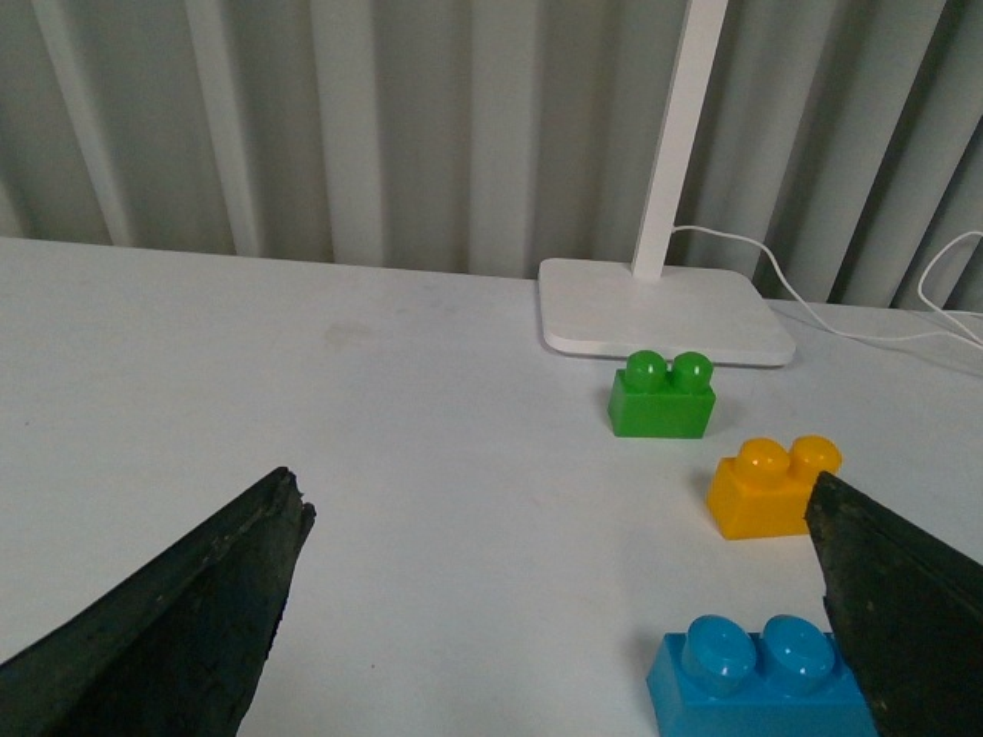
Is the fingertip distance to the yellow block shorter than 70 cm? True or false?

true

